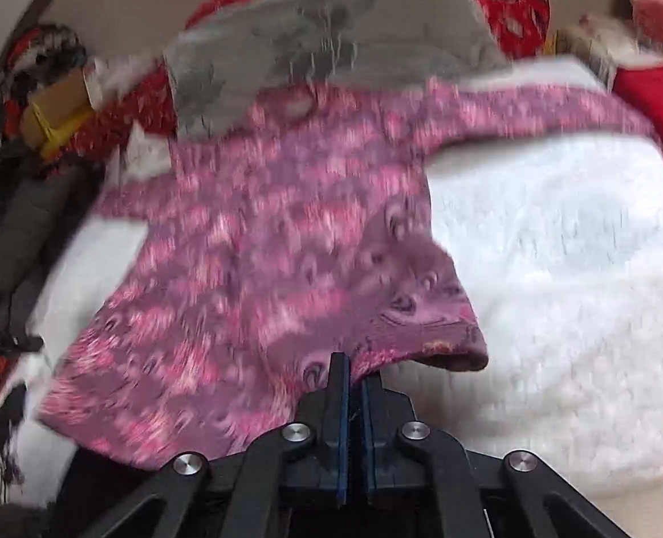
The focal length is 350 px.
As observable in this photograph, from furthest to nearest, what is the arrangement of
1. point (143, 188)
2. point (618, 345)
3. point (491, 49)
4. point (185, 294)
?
point (143, 188) > point (491, 49) > point (185, 294) > point (618, 345)

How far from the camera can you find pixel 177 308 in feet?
1.193

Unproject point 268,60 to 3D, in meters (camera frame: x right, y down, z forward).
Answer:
(-0.118, -0.378, 0.550)

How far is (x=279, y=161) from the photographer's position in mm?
484

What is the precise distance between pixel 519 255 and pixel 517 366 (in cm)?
9.6

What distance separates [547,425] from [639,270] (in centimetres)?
15.4

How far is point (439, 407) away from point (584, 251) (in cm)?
17.9

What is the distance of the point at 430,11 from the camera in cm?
43.1

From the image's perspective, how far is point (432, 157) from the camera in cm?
38.1

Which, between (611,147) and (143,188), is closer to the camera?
(611,147)

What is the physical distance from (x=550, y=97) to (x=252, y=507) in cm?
52.1

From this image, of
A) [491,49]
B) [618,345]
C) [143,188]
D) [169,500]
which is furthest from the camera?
[143,188]

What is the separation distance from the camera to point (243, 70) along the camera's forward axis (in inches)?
22.45

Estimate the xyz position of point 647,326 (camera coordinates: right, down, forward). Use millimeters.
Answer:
(242, 44, 185)

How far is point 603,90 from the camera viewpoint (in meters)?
0.361

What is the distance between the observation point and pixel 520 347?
0.231 m

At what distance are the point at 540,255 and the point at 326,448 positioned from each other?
10.20 inches

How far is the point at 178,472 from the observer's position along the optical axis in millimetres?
64

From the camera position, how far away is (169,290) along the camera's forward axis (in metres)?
0.389

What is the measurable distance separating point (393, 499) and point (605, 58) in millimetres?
819

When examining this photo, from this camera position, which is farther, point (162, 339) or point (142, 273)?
point (142, 273)

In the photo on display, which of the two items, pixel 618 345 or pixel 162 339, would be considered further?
pixel 162 339

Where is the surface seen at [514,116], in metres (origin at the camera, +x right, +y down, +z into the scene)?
(0.224, -0.190, 0.362)
